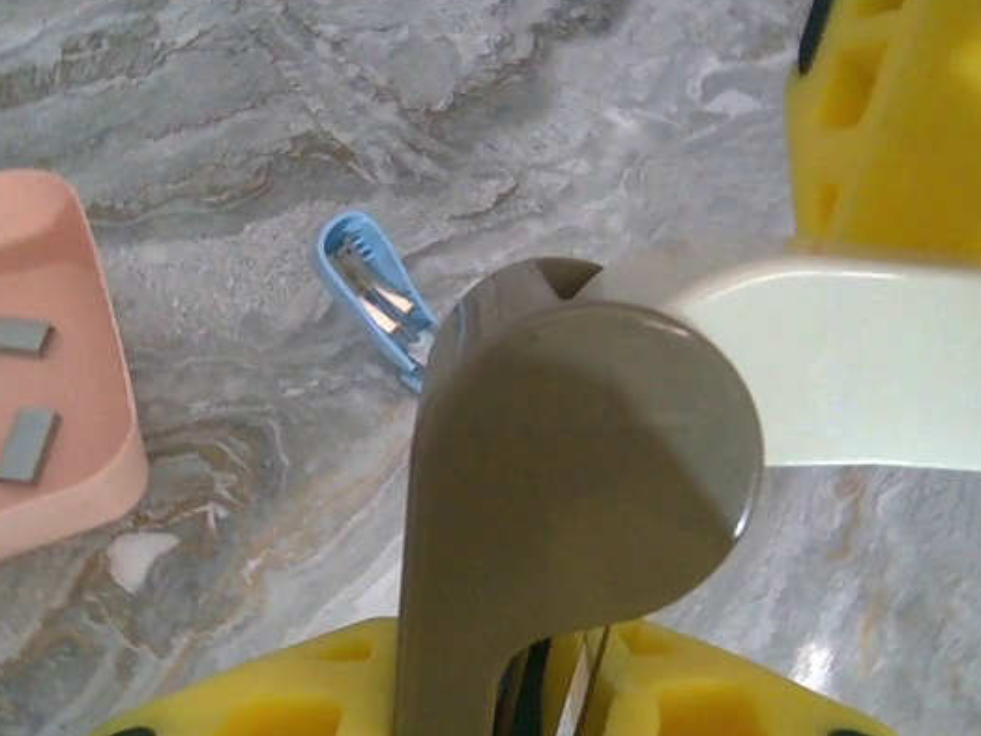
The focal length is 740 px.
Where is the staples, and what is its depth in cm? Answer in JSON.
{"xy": [27, 444], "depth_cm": 24.7}
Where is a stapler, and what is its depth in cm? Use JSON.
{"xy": [369, 285], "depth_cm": 26.9}
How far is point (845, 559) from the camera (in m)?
0.269
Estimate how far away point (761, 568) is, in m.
0.263
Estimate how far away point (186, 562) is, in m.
0.240
